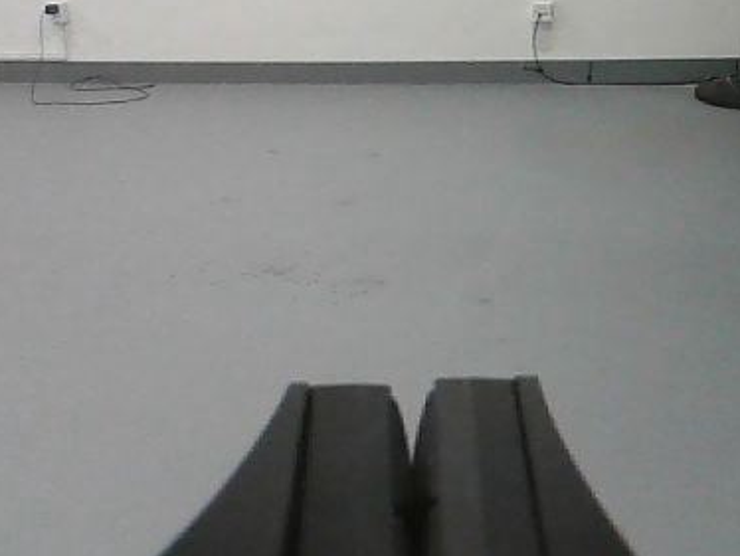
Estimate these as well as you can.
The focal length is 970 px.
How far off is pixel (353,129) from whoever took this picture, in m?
Looks like 3.35 m.
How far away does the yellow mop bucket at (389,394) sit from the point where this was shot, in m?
I can't find the yellow mop bucket in this picture.
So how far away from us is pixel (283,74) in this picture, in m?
3.92 m.
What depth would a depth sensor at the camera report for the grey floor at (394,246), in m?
Depth: 2.43 m.
